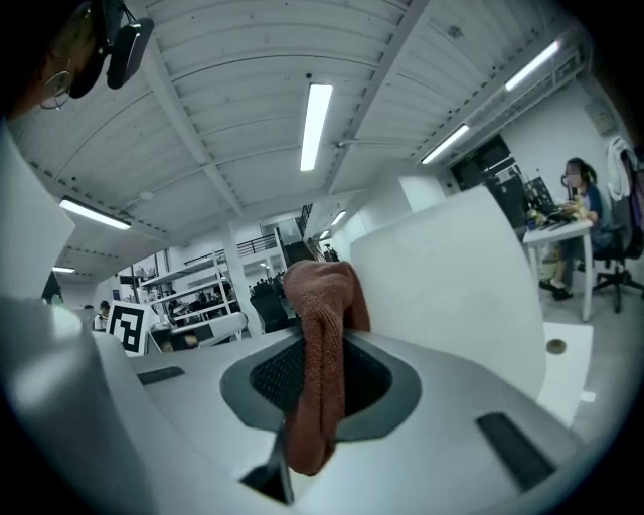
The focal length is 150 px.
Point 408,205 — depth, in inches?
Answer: 110.2 inches
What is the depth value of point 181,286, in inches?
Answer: 207.8 inches
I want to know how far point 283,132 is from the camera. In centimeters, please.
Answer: 163.5 centimeters
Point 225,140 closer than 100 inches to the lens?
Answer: Yes
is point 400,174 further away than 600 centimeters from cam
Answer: No
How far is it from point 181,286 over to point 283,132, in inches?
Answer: 293.4 inches
